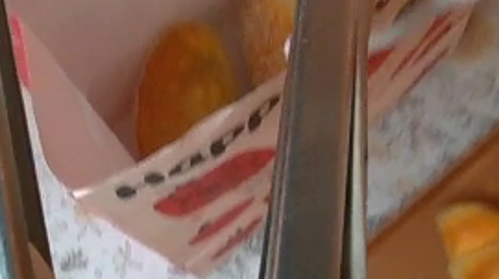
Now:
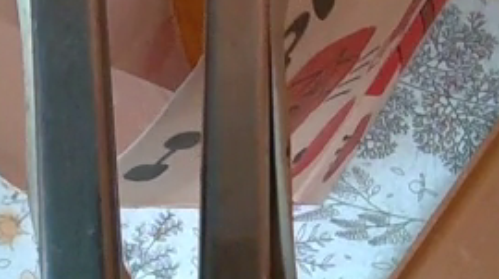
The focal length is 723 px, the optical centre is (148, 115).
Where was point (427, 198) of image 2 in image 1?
out of view
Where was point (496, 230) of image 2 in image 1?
out of view
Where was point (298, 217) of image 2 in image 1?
out of view
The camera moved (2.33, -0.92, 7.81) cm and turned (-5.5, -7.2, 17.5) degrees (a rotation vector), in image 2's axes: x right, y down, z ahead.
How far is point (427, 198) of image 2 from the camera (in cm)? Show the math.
Match in image 1: out of view, so can't triangulate
Depth: about 32.9 cm
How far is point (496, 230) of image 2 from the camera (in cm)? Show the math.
Match in image 1: out of view, so can't triangulate
Depth: about 31.2 cm
